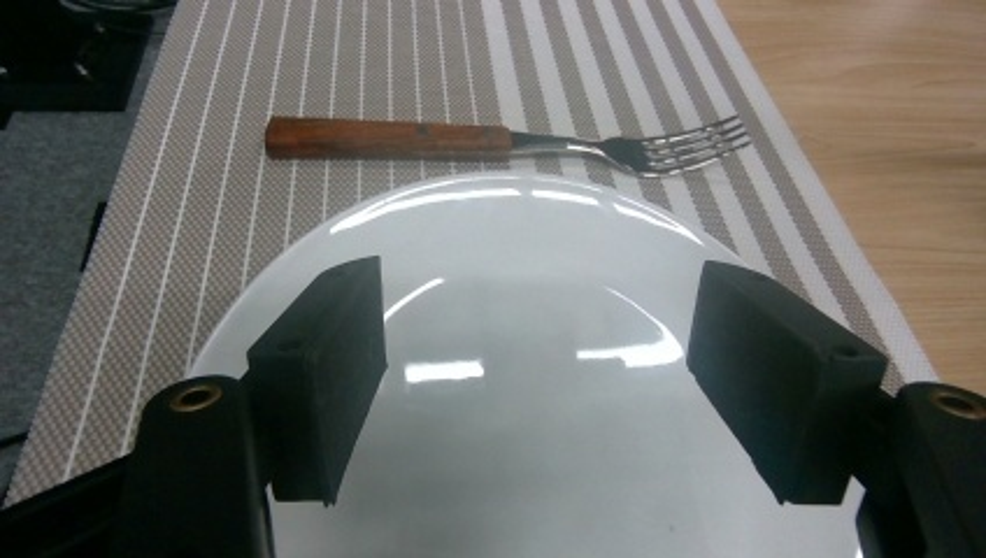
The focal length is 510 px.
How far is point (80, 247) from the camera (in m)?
0.836
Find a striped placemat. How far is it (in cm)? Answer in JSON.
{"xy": [589, 68], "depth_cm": 26.1}
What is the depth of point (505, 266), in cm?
18.6
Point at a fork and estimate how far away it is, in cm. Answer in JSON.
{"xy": [298, 138], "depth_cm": 19.9}
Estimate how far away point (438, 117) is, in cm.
22.8
